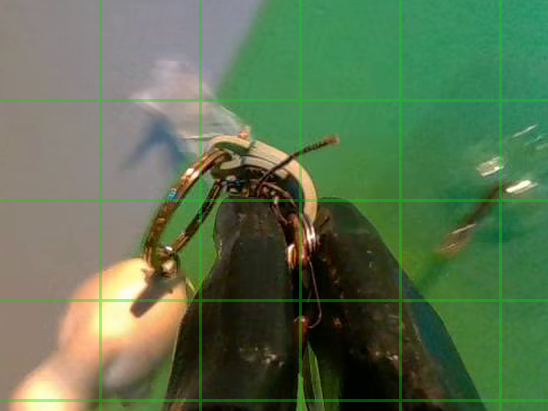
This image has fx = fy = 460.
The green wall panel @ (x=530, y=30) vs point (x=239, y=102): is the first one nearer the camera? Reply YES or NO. YES
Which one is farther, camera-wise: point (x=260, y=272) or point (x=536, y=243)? point (x=536, y=243)
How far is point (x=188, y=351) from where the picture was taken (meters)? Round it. 0.06 m
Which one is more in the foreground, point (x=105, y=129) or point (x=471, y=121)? point (x=471, y=121)
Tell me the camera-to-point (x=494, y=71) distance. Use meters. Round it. 0.12 m
